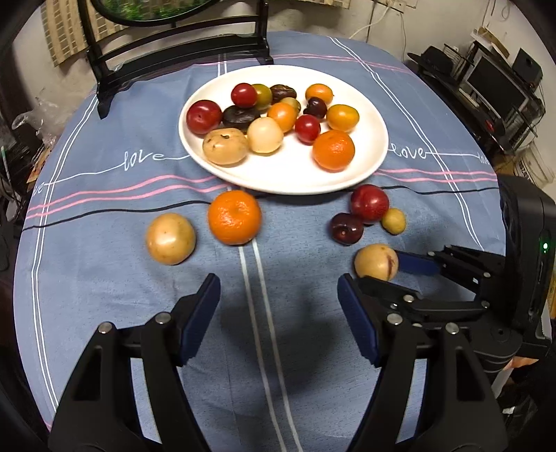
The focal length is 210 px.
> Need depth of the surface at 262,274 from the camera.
179 millimeters
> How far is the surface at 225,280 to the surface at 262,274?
33 millimeters
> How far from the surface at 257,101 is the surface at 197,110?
77 millimeters
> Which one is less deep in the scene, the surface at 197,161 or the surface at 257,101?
the surface at 197,161
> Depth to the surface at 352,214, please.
188 millimeters
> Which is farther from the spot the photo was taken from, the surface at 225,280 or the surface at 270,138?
the surface at 270,138
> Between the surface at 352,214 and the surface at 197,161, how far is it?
151 millimeters
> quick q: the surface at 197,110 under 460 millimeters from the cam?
yes
